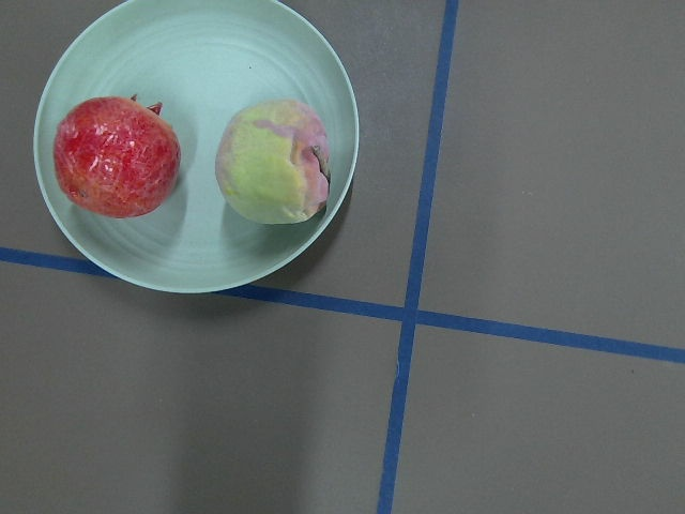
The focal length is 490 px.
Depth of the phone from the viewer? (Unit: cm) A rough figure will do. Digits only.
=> No phone in view
Is a pink-yellow peach visible?
=> Yes
